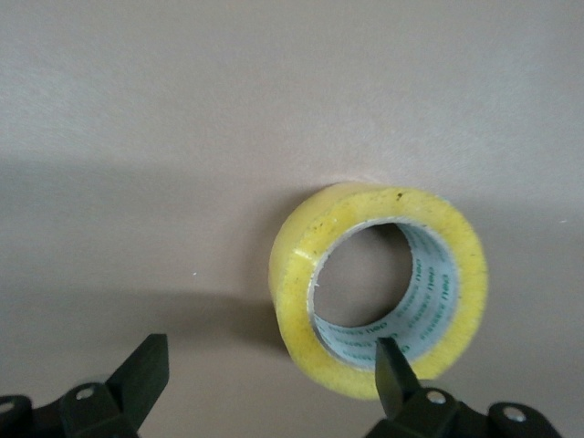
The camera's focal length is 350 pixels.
Where is the tape at (300, 265) left-right relative to the gripper fingers, and how far in centimeters? Use a full sentence.
The left/right displacement of the tape at (300, 265) relative to the tool tip is 1.3 cm right.

In the wrist camera, up or down from the end effector centerline, how far is the tape at (300, 265) in centimeters? Use a full sentence.
Seen from the wrist camera, the tape at (300, 265) sits off the gripper axis vertically, at 4.3 cm up.

